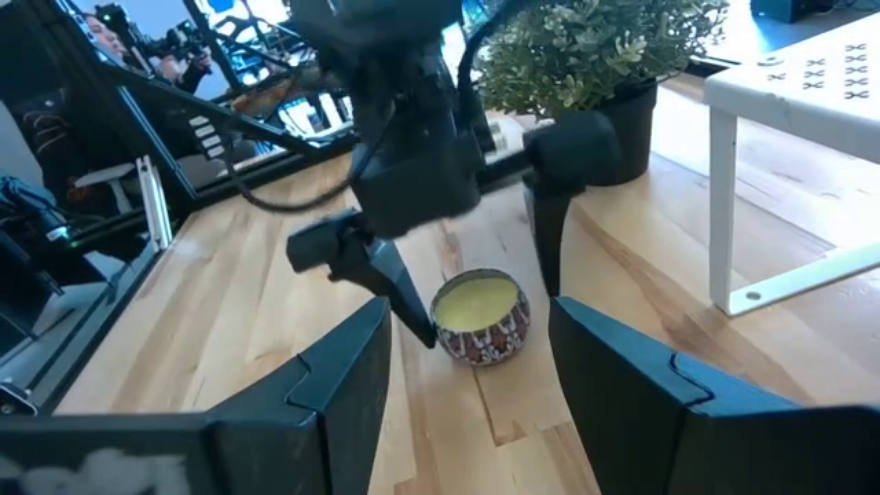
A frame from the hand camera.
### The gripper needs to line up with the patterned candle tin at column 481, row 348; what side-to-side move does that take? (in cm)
1.5 centimetres right.

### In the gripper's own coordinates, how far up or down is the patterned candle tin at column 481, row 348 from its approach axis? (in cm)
9.3 centimetres down.

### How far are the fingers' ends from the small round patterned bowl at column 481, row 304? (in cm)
17.1 centimetres.

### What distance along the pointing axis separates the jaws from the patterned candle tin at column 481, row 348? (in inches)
5.1 inches.

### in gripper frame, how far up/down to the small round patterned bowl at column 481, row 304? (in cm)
7.6 centimetres down.

